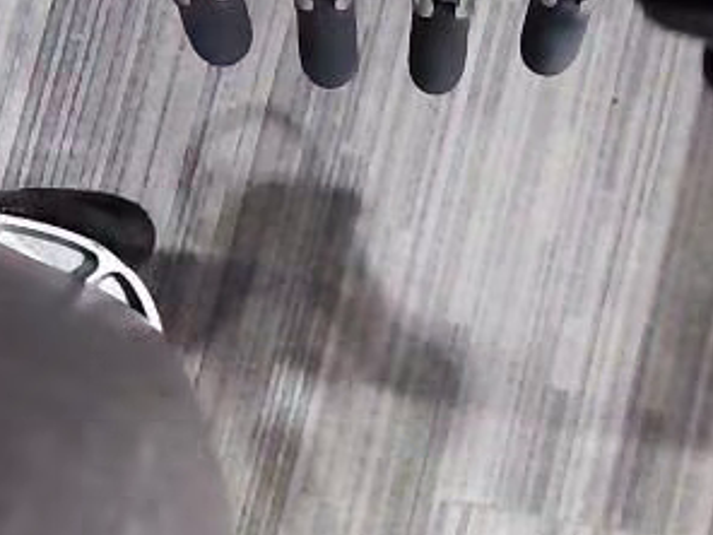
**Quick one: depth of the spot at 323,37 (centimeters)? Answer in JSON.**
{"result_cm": 16.4}

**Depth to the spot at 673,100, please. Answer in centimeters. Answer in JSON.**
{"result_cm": 70.4}

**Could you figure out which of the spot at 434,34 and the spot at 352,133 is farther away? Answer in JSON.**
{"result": "spot at 352,133"}

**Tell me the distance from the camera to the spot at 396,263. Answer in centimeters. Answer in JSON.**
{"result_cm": 63.7}

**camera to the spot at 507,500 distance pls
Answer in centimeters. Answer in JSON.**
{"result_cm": 66.7}

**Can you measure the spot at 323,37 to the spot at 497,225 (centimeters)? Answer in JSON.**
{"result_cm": 51.5}

